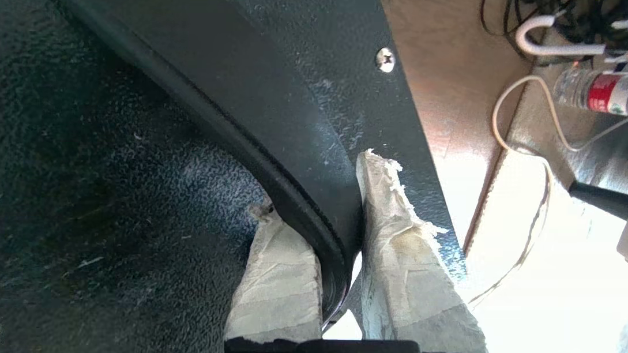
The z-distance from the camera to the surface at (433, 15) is 528 mm.
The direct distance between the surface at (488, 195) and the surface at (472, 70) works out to 242 mm.
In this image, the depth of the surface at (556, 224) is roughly 792 mm.
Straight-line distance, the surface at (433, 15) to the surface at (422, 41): 39 mm.
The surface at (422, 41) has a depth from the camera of 529 mm.
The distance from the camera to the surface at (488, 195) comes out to 698 mm.
